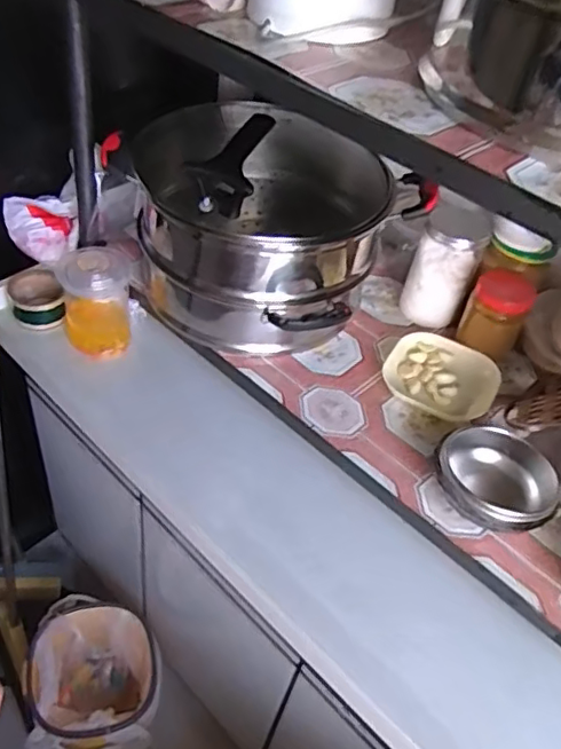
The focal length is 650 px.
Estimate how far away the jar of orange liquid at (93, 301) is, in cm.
95.6
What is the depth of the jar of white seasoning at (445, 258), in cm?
90.2
